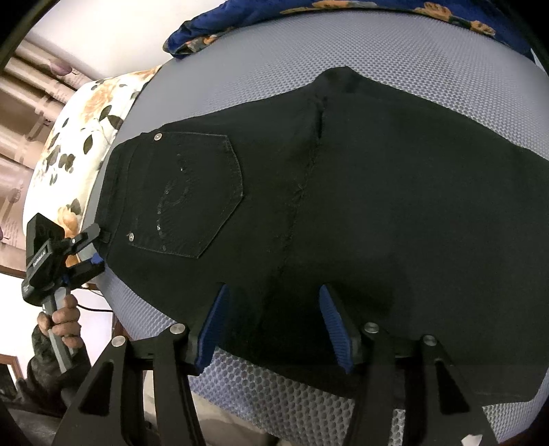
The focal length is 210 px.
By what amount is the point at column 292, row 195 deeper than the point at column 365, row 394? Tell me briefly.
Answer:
About 9.8 centimetres further away.
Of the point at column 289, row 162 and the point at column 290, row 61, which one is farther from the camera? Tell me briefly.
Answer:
It's the point at column 290, row 61.
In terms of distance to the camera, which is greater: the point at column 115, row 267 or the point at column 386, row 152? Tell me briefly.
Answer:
My answer is the point at column 115, row 267.
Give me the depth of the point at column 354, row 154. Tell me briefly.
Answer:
It's about 12.6 centimetres away.
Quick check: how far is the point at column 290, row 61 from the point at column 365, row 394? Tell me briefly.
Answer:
Estimated: 29.6 centimetres.
